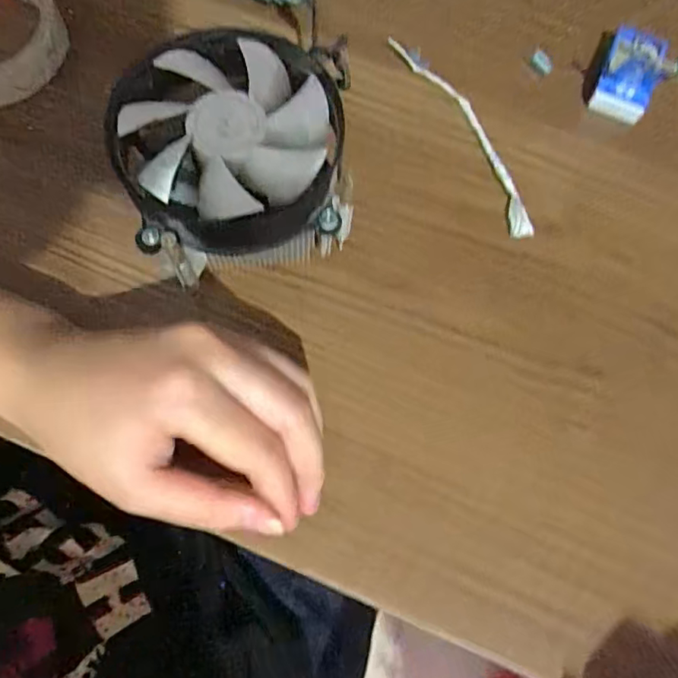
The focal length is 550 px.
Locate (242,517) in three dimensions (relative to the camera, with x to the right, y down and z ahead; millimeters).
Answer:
(-36, 67, 206)

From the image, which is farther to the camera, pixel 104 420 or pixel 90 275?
pixel 90 275

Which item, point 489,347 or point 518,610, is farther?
point 489,347

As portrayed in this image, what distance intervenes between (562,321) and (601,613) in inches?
5.10

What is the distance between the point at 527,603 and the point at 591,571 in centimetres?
3.4

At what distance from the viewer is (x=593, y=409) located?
0.258 meters

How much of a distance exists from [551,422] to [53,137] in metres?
0.296

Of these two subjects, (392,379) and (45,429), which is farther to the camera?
(392,379)

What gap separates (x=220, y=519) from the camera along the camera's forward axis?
0.207 m

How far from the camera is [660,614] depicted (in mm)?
234

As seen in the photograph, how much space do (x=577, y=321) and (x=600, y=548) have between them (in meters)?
0.105

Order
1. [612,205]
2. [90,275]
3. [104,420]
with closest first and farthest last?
[104,420] < [90,275] < [612,205]

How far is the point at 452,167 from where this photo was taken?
11.75 inches

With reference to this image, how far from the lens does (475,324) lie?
0.267 metres

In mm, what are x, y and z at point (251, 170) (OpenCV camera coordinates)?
(-35, -67, 218)

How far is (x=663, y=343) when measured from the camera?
0.878ft

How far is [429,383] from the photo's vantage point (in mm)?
260

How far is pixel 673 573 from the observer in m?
0.240

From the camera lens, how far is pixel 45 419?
19.8 centimetres

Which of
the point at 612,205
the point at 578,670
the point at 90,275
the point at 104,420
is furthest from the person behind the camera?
the point at 612,205

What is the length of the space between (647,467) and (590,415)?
35 millimetres

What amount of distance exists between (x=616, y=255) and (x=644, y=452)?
0.327ft

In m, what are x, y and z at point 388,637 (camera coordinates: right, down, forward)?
(0.081, 0.486, 0.891)
